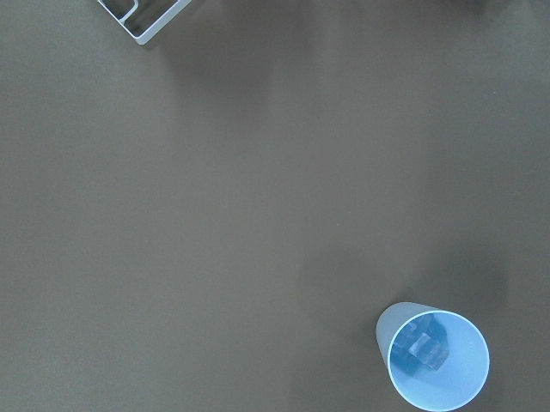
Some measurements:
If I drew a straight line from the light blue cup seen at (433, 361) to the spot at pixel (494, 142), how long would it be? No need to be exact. 22 cm.
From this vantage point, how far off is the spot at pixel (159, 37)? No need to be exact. 40 cm.
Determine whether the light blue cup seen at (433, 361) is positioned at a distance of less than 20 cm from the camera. No.
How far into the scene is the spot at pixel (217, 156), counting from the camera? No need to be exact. 39 cm.
